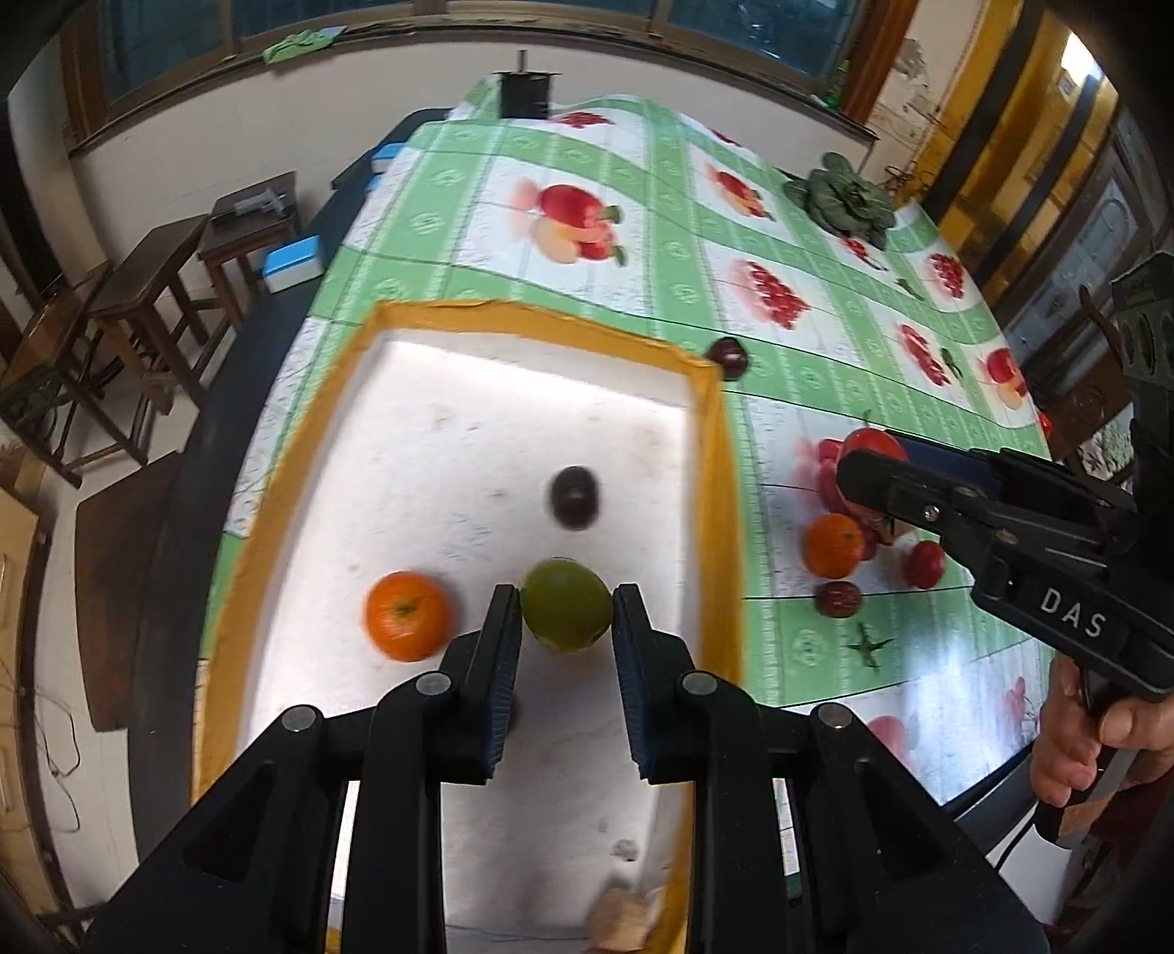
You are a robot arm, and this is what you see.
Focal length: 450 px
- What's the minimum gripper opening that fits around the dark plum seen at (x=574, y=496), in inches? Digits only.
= 0.9
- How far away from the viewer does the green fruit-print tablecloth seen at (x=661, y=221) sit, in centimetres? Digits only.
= 35.1
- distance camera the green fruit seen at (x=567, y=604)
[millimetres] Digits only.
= 114
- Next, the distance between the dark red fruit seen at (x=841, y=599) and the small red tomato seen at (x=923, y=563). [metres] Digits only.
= 0.084
